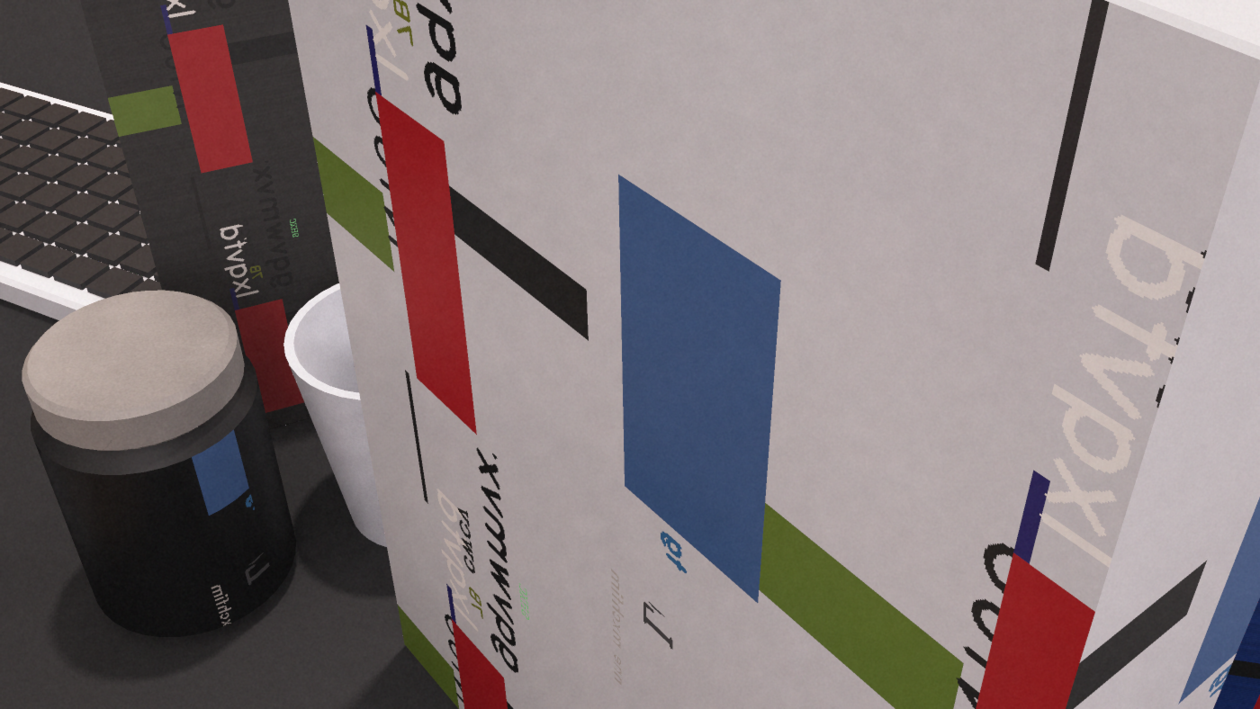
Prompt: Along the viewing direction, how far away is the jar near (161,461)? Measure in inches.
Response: 15.1 inches

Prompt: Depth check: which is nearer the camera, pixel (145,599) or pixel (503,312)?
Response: pixel (503,312)

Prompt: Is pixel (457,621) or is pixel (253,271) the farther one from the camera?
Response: pixel (253,271)

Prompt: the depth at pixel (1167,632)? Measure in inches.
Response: 7.6 inches

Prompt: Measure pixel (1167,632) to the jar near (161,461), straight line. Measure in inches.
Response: 11.2 inches

